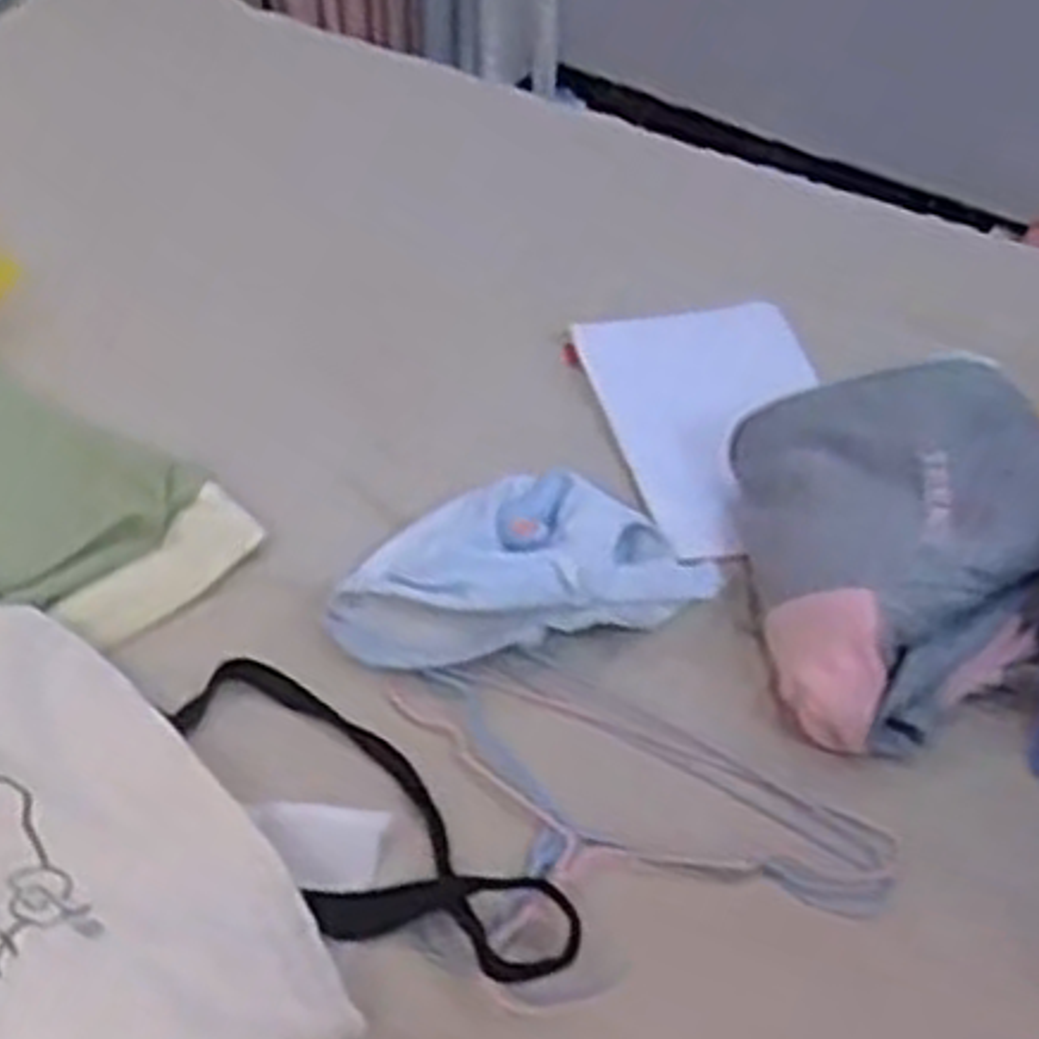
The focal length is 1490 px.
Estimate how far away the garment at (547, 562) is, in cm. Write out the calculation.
Endpoints: (335, 643), (712, 564)
Physical span ≈ 21.1 cm
Apparent span = √((712 - 335)² + (643 - 564)²) = 385 px
Distance from the camera = focal length · physical span / apparent span = 1490 · 21.1 / 385 = 81.7 cm
